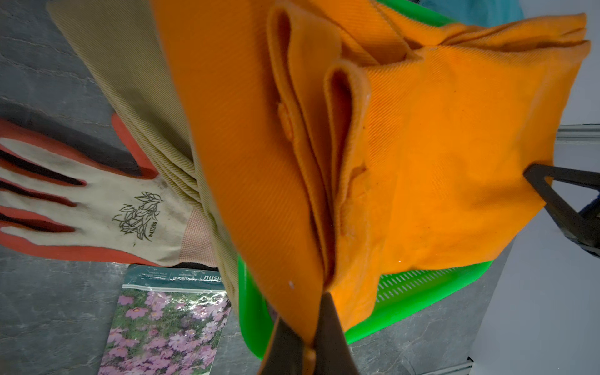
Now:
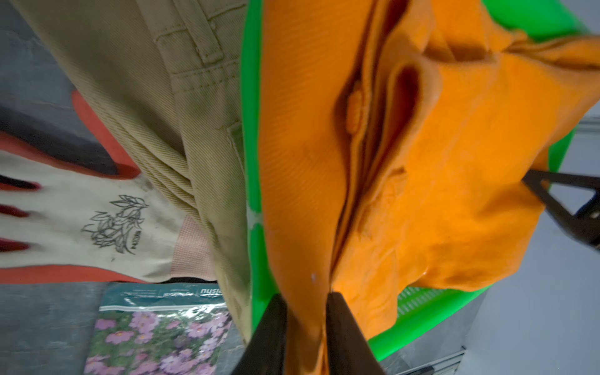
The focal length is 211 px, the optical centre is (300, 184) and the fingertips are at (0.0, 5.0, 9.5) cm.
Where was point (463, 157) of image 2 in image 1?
[428, 149]
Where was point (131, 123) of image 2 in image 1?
[153, 135]
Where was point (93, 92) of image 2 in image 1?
[128, 114]
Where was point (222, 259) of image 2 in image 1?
[221, 247]
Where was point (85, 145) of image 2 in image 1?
[119, 153]
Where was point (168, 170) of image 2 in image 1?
[179, 171]
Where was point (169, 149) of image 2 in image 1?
[181, 155]
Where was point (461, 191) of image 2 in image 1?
[437, 182]
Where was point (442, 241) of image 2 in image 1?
[429, 230]
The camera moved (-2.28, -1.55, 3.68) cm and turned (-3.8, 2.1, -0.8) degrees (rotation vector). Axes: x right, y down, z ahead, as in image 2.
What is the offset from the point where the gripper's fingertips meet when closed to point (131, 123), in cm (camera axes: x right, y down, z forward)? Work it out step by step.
In image 1: (153, 135)
Lens distortion: small
With the camera's turn undone = (153, 135) rotated by (3.8, -2.1, 0.8) degrees = (139, 116)
Shift in x = 139 - 131 = 8 px, too small to triangulate
Depth ~ 12.8 cm
Right of the camera ~ -10.4 cm
Down from the camera ~ -3.5 cm
From the fingertips = (right, down, depth) - fingertips = (-10.4, -3.5, 12.8) - (0.0, 5.0, 9.5) = (-10.4, -8.5, 3.3) cm
Between the fingers? no
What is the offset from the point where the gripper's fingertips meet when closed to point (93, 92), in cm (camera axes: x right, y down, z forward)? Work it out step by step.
In image 1: (128, 114)
Lens distortion: small
With the camera's turn undone = (128, 114) rotated by (3.8, -2.1, 0.8) degrees = (111, 93)
Shift in x = 111 - 93 = 18 px
Pixels from centre = 111 - 300 = -189 px
Depth = (focal length * move right - pixels from centre * move ahead) / shift = (211 * (-2.28) - (-189) * 3.68) / 18 = (-481.08 - (-695.52)) / 18 = 214.44 / 18 = 11.9 cm
Right of the camera ~ -11.8 cm
Down from the camera ~ -4.9 cm
From the fingertips = (right, down, depth) - fingertips = (-11.8, -4.9, 11.9) - (0.0, 5.0, 9.5) = (-11.8, -9.9, 2.4) cm
Between the fingers? no
